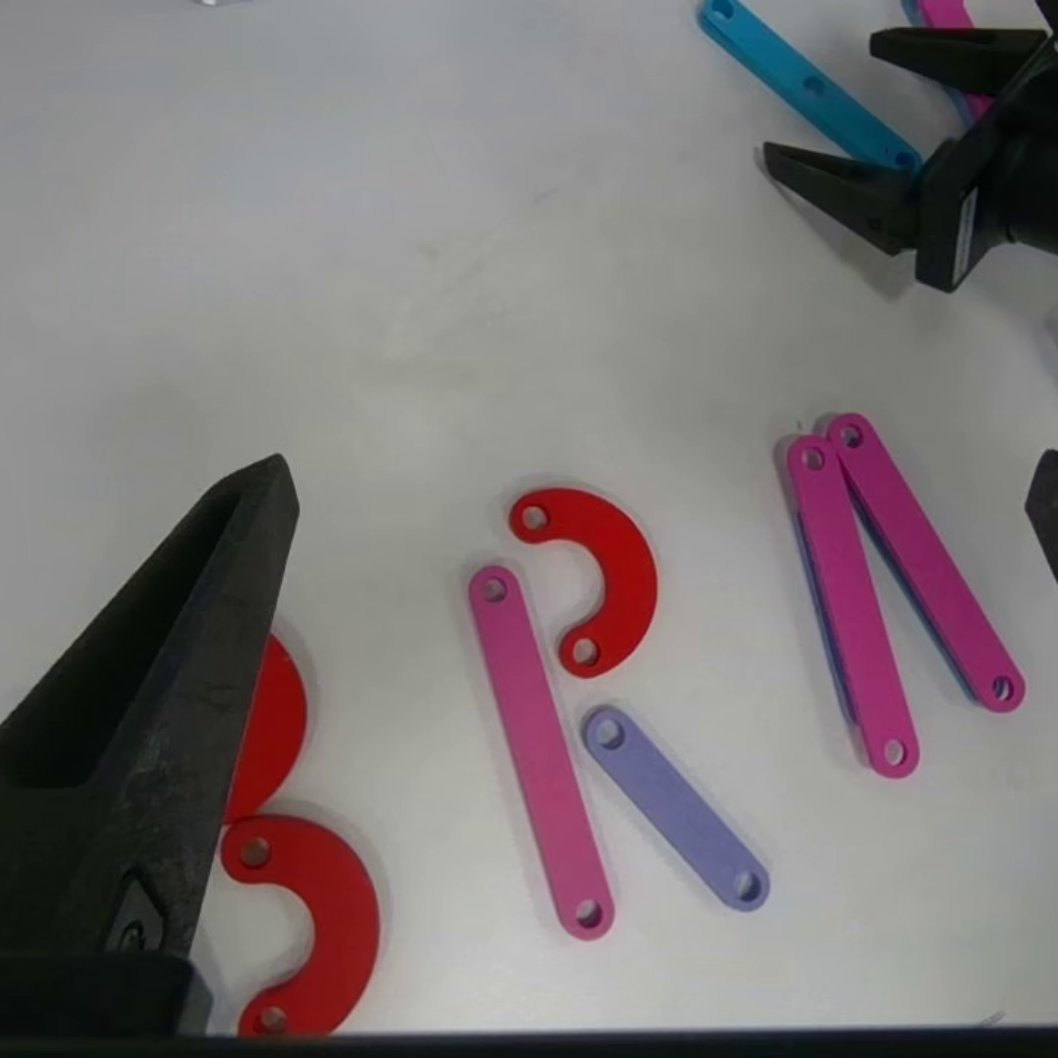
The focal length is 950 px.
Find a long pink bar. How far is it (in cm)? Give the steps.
Position in the image: (922, 560)
Edges: (837, 418), (1012, 711)
Span in pixels = sqrt((1012 - 837)**2 + (711 - 418)**2) = 341 px
Physical span ~ 13.0 cm
Depth = focal length * physical span / span in pixels = 950 * 13.0 / 341 = 36.2 cm
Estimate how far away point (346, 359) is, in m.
0.339
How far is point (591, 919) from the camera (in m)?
0.317
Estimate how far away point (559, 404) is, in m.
0.354
